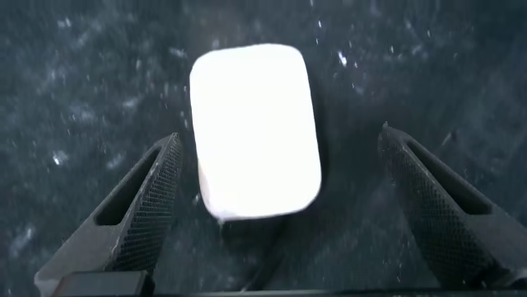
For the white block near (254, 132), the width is 0.06 m.
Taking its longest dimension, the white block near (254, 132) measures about 0.09 m.
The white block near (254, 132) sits 0.13 m from the camera.
